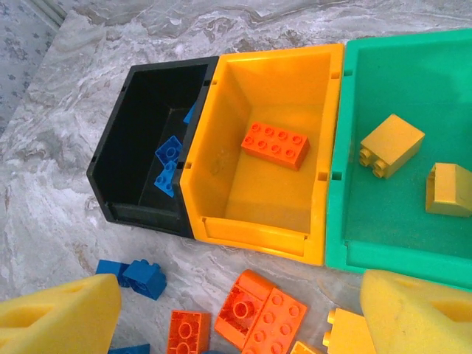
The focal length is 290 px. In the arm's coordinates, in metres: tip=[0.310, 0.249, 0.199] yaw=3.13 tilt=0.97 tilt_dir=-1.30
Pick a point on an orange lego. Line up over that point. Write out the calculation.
Orange lego: pixel (281, 147)
Where the gripper would land: (322, 306)
Gap right in the picture ~ -0.015 m
Gap up in the picture ~ 0.146 m
Picture right, in the arm's axes = (cos(yaw), sin(yaw)) = (cos(3.13), sin(3.13)) = (-1.000, 0.012)
Picture up, in the arm's axes = (-sin(yaw), cos(yaw)) = (-0.012, -1.000)
Move = gap right * picture right + gap up * picture up = -0.015 * (-1.000, 0.012) + 0.146 * (-0.012, -1.000) = (0.013, -0.146) m
Goal = tip + move = (0.310, 0.249) + (0.013, -0.146) = (0.323, 0.103) m
Distance to move = sqrt(0.013**2 + (-0.146)**2) = 0.147 m
Lined up already (within 0.02 m)? 0.147 >= 0.02, so no
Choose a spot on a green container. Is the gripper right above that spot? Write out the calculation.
Green container: pixel (415, 77)
Where the gripper would land: (322, 306)
Gap right in the picture ~ 0.110 m
Gap up in the picture ~ 0.170 m
Picture right, in the arm's axes = (cos(yaw), sin(yaw)) = (cos(3.13), sin(3.13)) = (-1.000, 0.012)
Picture up, in the arm's axes = (-sin(yaw), cos(yaw)) = (-0.012, -1.000)
Move = gap right * picture right + gap up * picture up = 0.110 * (-1.000, 0.012) + 0.170 * (-0.012, -1.000) = (-0.112, -0.169) m
Goal = tip + move = (0.310, 0.249) + (-0.112, -0.169) = (0.198, 0.080) m
Distance to move = sqrt((-0.112)**2 + (-0.169)**2) = 0.203 m
Lined up (within 0.02 m)? 0.203 >= 0.02, so no
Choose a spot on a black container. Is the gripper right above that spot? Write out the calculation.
Black container: pixel (159, 92)
Where the gripper would land: (322, 306)
Gap right in the picture ~ -0.156 m
Gap up in the picture ~ 0.251 m
Picture right, in the arm's axes = (cos(yaw), sin(yaw)) = (cos(3.13), sin(3.13)) = (-1.000, 0.012)
Picture up, in the arm's axes = (-sin(yaw), cos(yaw)) = (-0.012, -1.000)
Move = gap right * picture right + gap up * picture up = -0.156 * (-1.000, 0.012) + 0.251 * (-0.012, -1.000) = (0.153, -0.253) m
Goal = tip + move = (0.310, 0.249) + (0.153, -0.253) = (0.463, -0.004) m
Distance to move = sqrt(0.153**2 + (-0.253)**2) = 0.296 m
Lined up (within 0.02 m)? 0.296 >= 0.02, so no
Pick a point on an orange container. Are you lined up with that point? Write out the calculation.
Orange container: pixel (246, 202)
Where the gripper would land: (322, 306)
Gap right in the picture ~ -0.061 m
Gap up in the picture ~ 0.102 m
Picture right, in the arm's axes = (cos(yaw), sin(yaw)) = (cos(3.13), sin(3.13)) = (-1.000, 0.012)
Picture up, in the arm's axes = (-sin(yaw), cos(yaw)) = (-0.012, -1.000)
Move = gap right * picture right + gap up * picture up = -0.061 * (-1.000, 0.012) + 0.102 * (-0.012, -1.000) = (0.060, -0.103) m
Goal = tip + move = (0.310, 0.249) + (0.060, -0.103) = (0.370, 0.146) m
Distance to move = sqrt(0.060**2 + (-0.103)**2) = 0.119 m
Lined up (within 0.02 m)? 0.119 >= 0.02, so no
